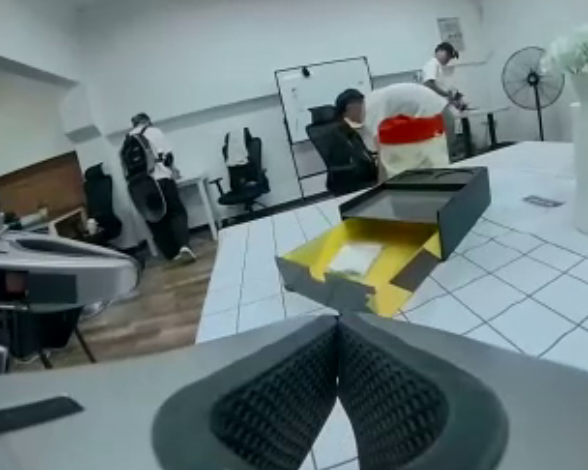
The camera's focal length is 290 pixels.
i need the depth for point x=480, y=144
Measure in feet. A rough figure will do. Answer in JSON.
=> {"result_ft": 11}
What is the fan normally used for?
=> It is used to move air and keep people cool.
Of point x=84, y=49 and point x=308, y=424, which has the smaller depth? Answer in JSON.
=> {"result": "point x=308, y=424"}
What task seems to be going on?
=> A gripper is held over a tiled table near an open box, perhaps to handle the box or its contents.
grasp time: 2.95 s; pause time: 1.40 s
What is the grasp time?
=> 2.95 s
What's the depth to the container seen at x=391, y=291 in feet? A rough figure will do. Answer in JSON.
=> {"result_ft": 1}
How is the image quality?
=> The image is rather soft and low in detail, with wide-angle distortion.
